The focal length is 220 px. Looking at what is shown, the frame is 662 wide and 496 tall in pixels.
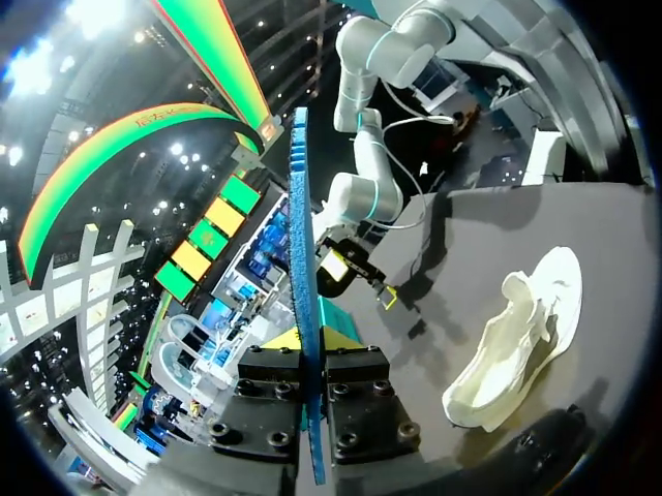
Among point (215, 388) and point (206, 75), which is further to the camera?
point (215, 388)

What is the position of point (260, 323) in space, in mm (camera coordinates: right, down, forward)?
(-1713, 2160, 5628)

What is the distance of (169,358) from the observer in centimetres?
462.8

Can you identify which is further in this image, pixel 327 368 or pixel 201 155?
pixel 201 155

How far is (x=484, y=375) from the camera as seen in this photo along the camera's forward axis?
18.5 centimetres

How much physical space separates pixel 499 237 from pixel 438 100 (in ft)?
18.183

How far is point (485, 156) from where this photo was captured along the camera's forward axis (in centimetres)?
182.1

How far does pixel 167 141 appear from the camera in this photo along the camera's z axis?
3480 millimetres

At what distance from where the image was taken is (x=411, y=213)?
3.025 feet

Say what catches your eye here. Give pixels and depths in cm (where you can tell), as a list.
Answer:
- insole (301, 259): 8.5 cm
- shoe (517, 342)

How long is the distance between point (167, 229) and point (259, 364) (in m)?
7.507

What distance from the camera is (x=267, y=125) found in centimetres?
576.7

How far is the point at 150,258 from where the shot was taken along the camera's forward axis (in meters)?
5.659

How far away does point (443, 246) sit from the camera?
0.564 metres

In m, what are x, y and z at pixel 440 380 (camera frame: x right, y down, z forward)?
(0.213, 0.244, 0.297)

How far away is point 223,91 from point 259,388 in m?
5.252

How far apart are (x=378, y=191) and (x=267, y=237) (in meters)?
6.527

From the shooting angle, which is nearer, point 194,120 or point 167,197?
point 194,120
